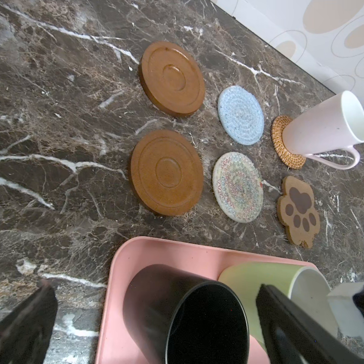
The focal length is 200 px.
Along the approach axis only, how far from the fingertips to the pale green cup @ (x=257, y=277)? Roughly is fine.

Ignoring sideways offset, the pale green cup @ (x=257, y=277) is ahead of the fingertips along the tool axis by 10 cm.

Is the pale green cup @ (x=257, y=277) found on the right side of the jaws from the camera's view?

Yes.

